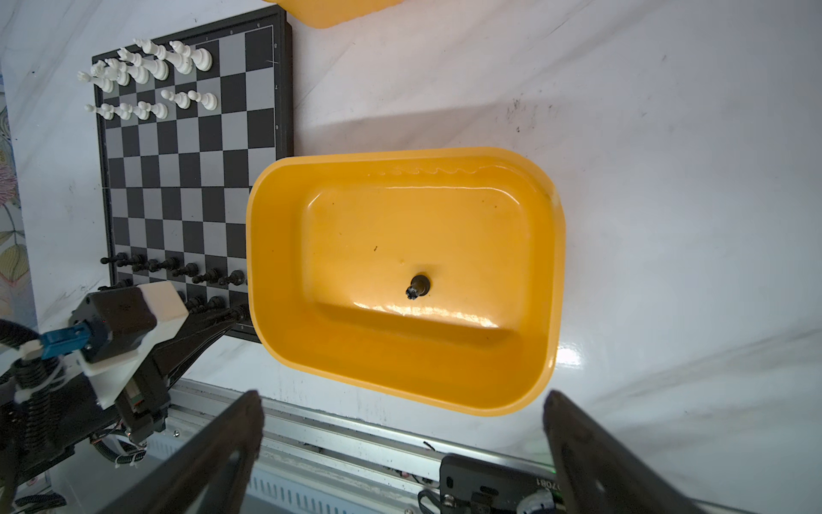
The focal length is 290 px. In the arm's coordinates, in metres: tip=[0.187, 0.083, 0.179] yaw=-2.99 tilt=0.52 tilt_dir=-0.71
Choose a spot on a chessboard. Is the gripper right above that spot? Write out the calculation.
Chessboard: at (184, 165)
Spot straight below the gripper: (464, 290)
Offset right in the image ~ -0.318 m
Offset up in the image ~ 0.115 m
Image right, in the arm's axes = (cos(yaw), sin(yaw)) = (cos(-2.99), sin(-2.99)) = (-0.989, -0.151)
Image up, in the arm's axes = (-sin(yaw), cos(yaw)) = (0.151, -0.989)
Move = offset right * image right + offset up * image up = -0.318 * (-0.989, -0.151) + 0.115 * (0.151, -0.989) = (0.332, -0.066) m
Target = tip + move = (0.187, 0.083) + (0.332, -0.066) = (0.519, 0.017) m
Length of the move = sqrt(0.332**2 + (-0.066)**2) = 0.338 m
Lined up (within 0.02 m)? 0.338 >= 0.02, so no
